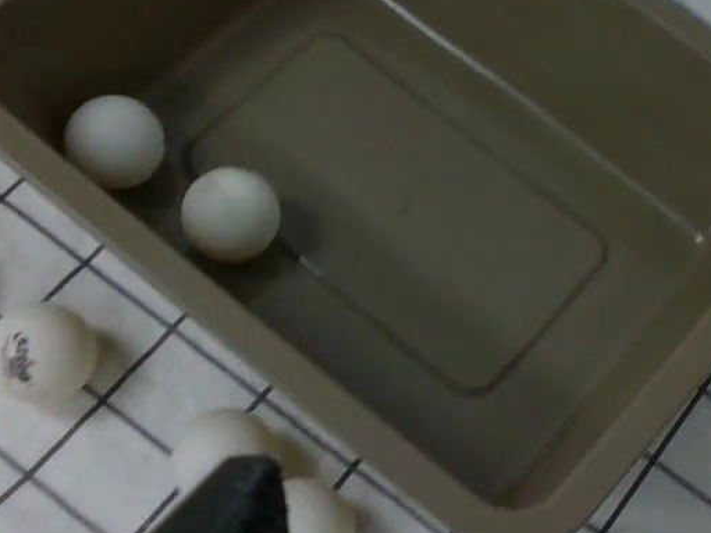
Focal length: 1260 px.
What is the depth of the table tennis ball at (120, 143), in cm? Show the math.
Actual size ≈ 3.9 cm
Endpoints: (77, 110), (154, 170)
Size in the image = √((154 − 77)² + (170 − 110)²) = 98 px
Distance = focal length × actual size ÷ size in the image = 1260 × 3.9 ÷ 98 = 50.1 cm
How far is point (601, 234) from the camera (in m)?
0.566
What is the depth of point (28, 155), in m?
0.453
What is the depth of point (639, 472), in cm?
52.0
